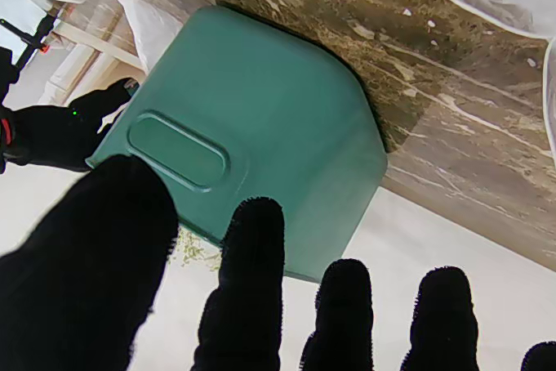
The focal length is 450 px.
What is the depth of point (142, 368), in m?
0.75
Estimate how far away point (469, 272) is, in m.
0.58
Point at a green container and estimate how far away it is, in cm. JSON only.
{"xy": [246, 120], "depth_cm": 28.6}
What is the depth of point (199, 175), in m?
0.28
